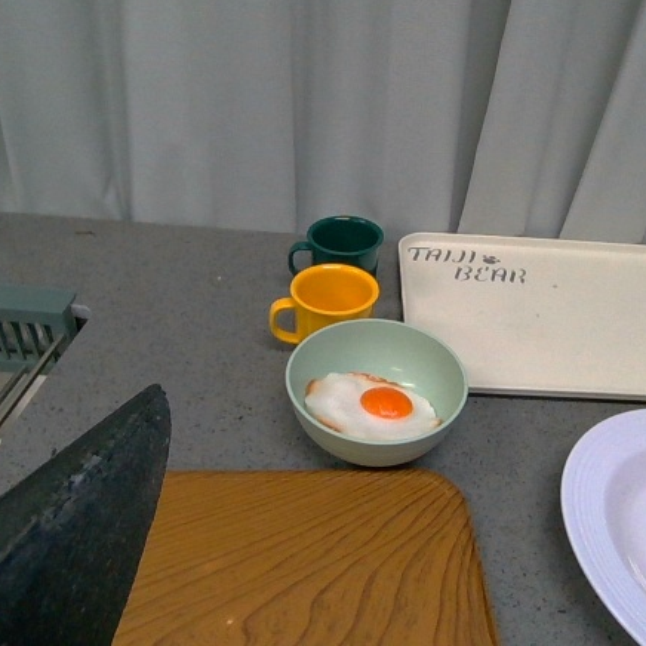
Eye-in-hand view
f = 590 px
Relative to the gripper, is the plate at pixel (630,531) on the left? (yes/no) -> No.
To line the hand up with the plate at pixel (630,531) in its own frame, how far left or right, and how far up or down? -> Right 6.8 inches, down 10.3 inches.
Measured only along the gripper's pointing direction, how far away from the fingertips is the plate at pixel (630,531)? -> About 7.2 inches.
